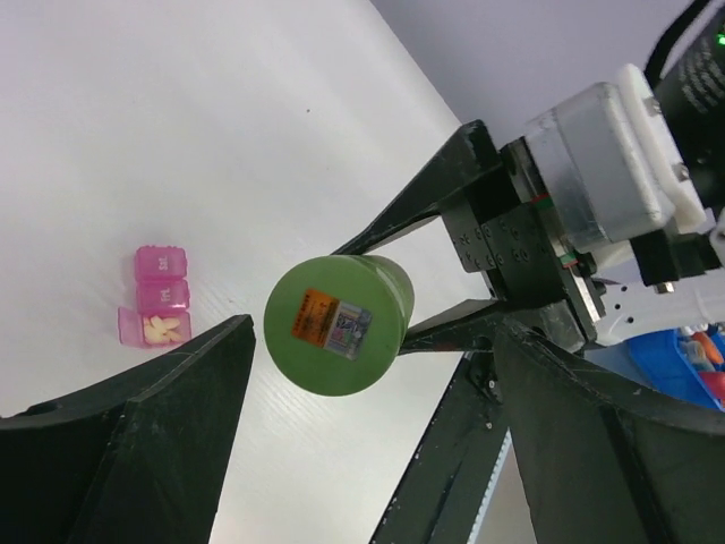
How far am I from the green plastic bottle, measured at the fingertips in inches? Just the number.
0.5

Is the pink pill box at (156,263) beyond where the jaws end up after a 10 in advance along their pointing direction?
nope

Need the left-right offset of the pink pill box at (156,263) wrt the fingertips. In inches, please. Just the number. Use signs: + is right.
-7.2

